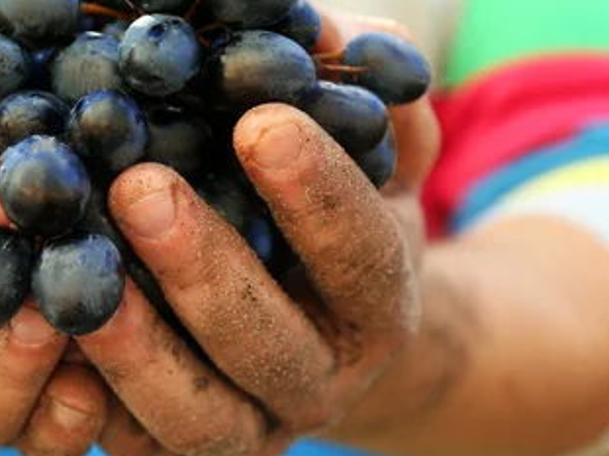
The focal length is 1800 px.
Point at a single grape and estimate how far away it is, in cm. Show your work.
Position in the image: (257, 71)
Endpoints: (204, 77), (314, 65)
Size in pixels = sqrt((314 - 204)^2 + (77 - 65)^2) = 111 px
Physical size: about 2.4 cm
Distance = focal length * physical size / size in pixels = 1800 * 2.4 / 111 = 38.9 cm
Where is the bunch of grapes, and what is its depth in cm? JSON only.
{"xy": [102, 71], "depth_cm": 39.2}
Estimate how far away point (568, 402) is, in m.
0.517
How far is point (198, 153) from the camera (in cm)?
40.4
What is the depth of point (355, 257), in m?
0.401
